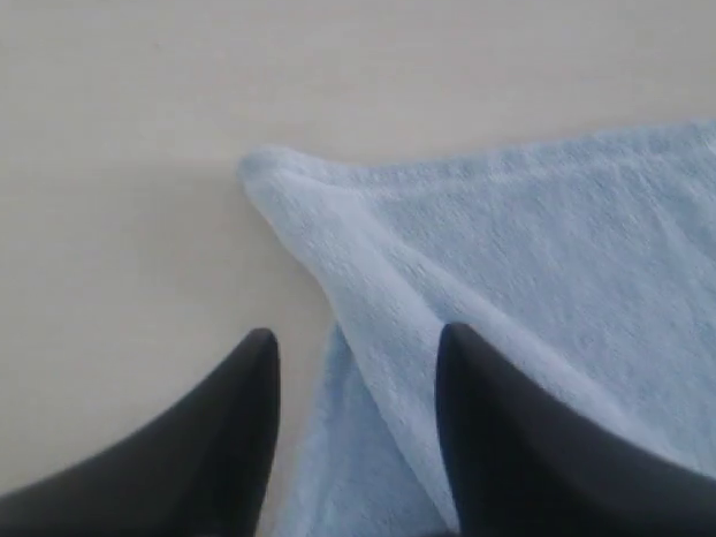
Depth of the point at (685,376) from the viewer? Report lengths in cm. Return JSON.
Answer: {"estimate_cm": 31.6}
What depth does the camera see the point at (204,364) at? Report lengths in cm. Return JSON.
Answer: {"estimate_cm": 36.0}
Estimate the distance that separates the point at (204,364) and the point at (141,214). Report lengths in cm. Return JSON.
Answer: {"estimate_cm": 11.9}
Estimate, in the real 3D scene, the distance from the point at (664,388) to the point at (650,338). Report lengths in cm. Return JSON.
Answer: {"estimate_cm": 2.8}
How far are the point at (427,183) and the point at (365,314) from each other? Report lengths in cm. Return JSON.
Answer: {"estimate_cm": 9.9}
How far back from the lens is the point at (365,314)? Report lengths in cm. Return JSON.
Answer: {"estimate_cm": 33.5}
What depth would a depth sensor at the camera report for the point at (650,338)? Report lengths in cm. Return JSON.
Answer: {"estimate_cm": 32.4}
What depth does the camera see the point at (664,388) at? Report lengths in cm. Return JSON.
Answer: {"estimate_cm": 31.6}
